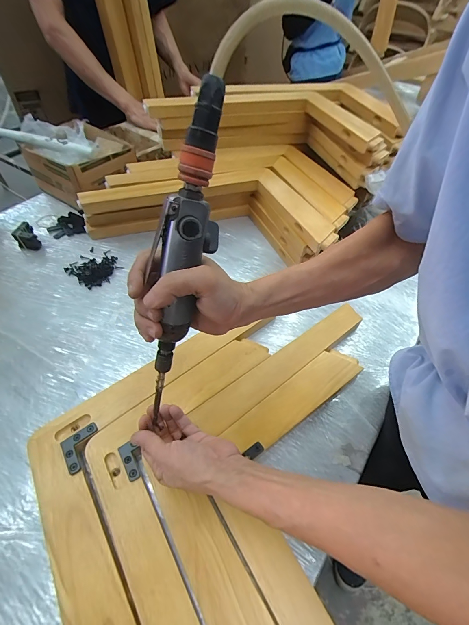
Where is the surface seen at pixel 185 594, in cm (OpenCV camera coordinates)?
(-5.2, 30.2, 33.0)

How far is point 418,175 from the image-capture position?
0.27 metres

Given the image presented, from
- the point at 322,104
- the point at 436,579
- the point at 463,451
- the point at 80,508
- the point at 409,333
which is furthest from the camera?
the point at 322,104

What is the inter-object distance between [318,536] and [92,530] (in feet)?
0.89

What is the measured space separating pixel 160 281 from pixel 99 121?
155.2 cm

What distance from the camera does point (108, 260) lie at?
0.69 m

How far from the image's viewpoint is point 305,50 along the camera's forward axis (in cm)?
142.8

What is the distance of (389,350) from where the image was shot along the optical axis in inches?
24.33

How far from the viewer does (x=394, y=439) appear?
0.47m

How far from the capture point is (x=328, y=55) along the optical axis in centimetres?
144.4

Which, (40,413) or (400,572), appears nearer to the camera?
(400,572)

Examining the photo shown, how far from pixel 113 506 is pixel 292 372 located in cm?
30.7

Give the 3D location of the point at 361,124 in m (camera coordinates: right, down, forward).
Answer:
(0.302, -0.448, 0.734)

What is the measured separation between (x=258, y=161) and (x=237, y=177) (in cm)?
10.2

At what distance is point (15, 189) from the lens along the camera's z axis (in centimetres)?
219.1

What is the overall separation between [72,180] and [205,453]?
2.291 ft

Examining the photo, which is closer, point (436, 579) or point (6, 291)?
point (436, 579)

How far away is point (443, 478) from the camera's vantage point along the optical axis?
34.5 cm

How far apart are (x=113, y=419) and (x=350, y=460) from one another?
350mm

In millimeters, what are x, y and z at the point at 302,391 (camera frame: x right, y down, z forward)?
(107, 124, 487)

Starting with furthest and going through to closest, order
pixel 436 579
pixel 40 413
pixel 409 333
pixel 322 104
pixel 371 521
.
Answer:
pixel 322 104, pixel 409 333, pixel 40 413, pixel 371 521, pixel 436 579

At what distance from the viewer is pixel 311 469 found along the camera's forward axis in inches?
17.32
